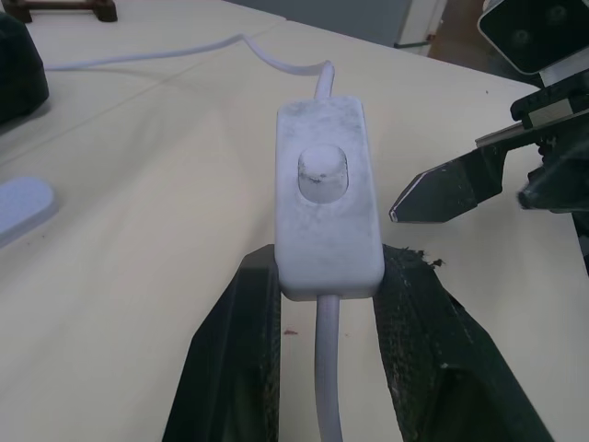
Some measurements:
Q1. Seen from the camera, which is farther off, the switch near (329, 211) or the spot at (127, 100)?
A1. The spot at (127, 100), by depth.

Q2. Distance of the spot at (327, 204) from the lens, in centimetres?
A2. Estimated at 8.4 centimetres.

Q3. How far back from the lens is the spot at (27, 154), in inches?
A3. Roughly 10.4 inches.

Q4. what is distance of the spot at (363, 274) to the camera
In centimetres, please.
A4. It's roughly 7.9 centimetres from the lens.

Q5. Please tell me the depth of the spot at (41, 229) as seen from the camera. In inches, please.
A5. That's 8.6 inches.

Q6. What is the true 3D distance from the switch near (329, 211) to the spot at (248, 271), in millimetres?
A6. approx 23 millimetres

